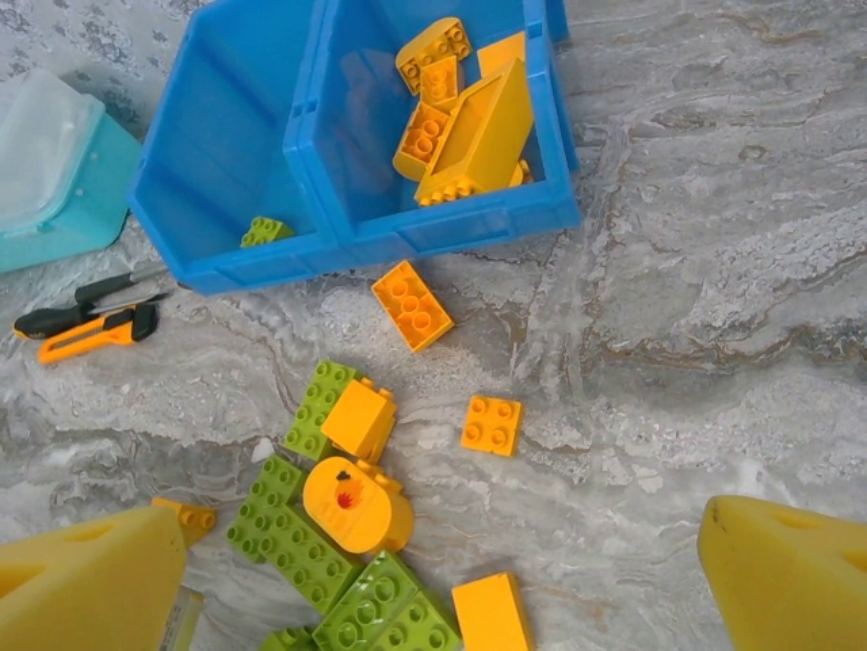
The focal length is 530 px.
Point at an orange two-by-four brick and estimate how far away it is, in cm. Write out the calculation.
Pixel: (416, 312)
Opposite edges: (393, 320), (430, 293)
Apparent span = sqrt((430 - 393)**2 + (320 - 293)**2) = 46 px
Real span ~ 3.1 cm
Distance = focal length * real span / apparent span = 530 * 3.1 / 46 = 35.7 cm
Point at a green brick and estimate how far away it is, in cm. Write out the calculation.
Pixel: (305, 440)
Opposite edges: (304, 454), (343, 364)
Apparent span = sqrt((343 - 304)**2 + (454 - 364)**2) = 98 px
Real span ~ 6.2 cm
Distance = focal length * real span / apparent span = 530 * 6.2 / 98 = 33.5 cm
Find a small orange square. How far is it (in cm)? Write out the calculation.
Pixel: (492, 426)
Opposite edges: (466, 420), (518, 430)
Apparent span = sqrt((518 - 466)**2 + (430 - 420)**2) = 53 px
Real span ~ 3.2 cm
Distance = focal length * real span / apparent span = 530 * 3.2 / 53 = 32.0 cm
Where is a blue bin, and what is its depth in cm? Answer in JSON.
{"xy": [300, 136], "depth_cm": 32.2}
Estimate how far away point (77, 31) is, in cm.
54.0
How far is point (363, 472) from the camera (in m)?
0.30
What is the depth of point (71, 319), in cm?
51.8
